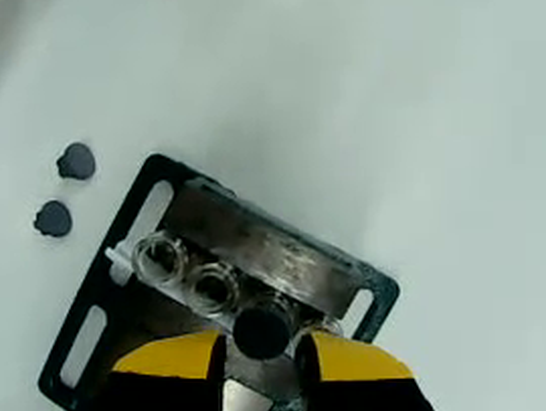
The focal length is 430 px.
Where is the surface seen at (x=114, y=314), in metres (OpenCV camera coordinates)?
(-0.078, 0.057, 0.200)

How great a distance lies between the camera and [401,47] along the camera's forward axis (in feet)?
0.667

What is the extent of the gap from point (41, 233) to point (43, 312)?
4.5 cm

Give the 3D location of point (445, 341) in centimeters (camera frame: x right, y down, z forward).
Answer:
(9.0, 7.4, 20.5)

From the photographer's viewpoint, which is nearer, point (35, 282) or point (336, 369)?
point (336, 369)

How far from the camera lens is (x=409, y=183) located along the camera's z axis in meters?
0.204

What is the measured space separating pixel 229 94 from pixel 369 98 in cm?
6.9

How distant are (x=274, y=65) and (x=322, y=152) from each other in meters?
0.049

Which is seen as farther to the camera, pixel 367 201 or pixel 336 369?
pixel 367 201

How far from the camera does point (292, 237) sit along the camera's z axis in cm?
16.3

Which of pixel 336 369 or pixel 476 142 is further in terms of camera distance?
pixel 476 142

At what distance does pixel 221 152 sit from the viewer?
8.01 inches

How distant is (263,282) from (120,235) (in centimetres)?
8.1

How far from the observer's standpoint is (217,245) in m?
0.160

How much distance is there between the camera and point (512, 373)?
205 millimetres

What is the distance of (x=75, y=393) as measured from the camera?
0.201 metres

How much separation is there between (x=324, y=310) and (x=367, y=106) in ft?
0.335

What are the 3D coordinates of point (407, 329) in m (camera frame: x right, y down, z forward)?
(0.068, 0.064, 0.205)

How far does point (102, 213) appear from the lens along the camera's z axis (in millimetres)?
203

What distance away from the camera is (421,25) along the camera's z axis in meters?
0.204
